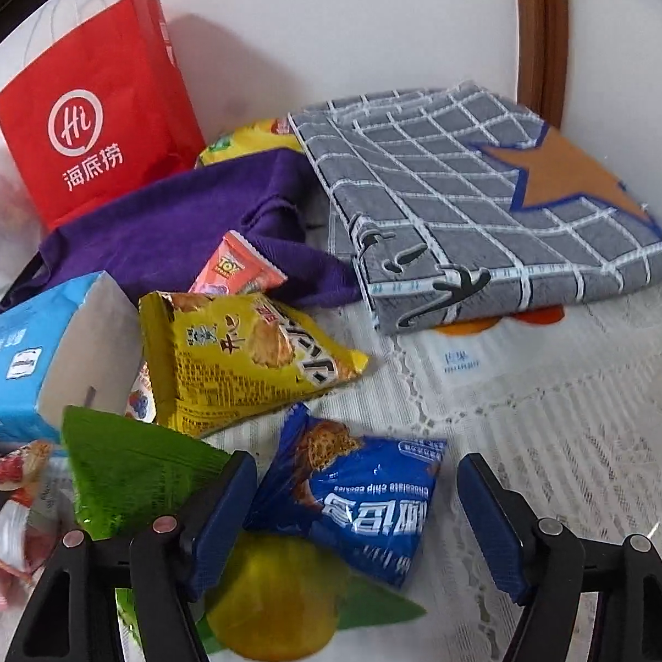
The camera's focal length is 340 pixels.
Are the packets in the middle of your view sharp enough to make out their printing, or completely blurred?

Sharp enough to make out

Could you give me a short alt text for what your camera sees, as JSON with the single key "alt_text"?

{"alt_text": "A gripper over a table with colourful snack packets, a folded checked cloth, a purple cloth and a red bag"}

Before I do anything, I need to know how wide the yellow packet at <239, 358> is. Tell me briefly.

About 48 millimeters.

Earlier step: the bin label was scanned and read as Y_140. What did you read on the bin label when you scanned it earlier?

The bin label read Y_140.

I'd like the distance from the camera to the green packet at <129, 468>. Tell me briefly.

78 millimeters from the camera.

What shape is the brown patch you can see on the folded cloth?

The brown patch looks like a pointed star with a dark blue edge.

